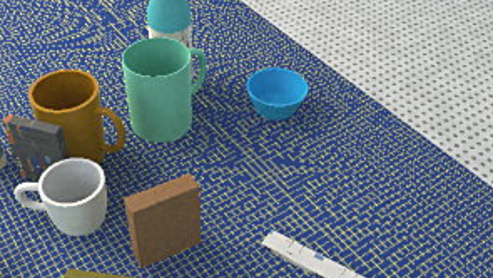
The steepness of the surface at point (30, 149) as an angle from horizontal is 90°.
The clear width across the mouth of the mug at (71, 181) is 6.7cm.
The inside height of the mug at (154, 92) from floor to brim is 10.9cm.
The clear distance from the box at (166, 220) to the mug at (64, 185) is 5.3cm.
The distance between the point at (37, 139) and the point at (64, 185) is 6.3cm.
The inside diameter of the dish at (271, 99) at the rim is 8.2cm.
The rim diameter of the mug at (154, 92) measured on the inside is 8.6cm.
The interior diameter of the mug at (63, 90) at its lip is 7.5cm.
